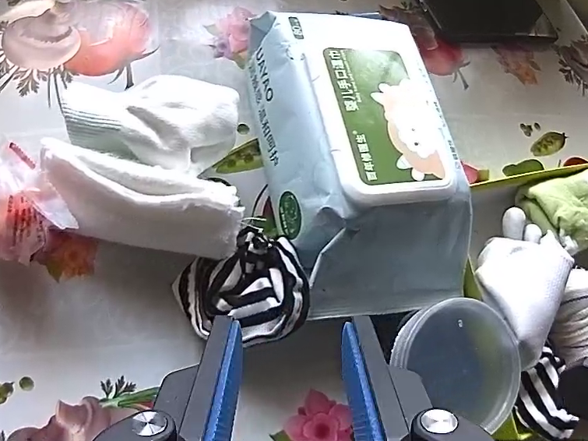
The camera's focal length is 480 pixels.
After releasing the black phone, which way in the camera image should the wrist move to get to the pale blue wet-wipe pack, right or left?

Left

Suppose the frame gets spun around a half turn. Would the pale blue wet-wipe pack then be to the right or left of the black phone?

Right

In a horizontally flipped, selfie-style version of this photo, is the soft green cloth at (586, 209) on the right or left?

Left

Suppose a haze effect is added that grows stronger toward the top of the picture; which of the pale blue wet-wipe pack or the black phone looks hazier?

The black phone

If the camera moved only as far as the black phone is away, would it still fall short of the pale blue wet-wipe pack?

No

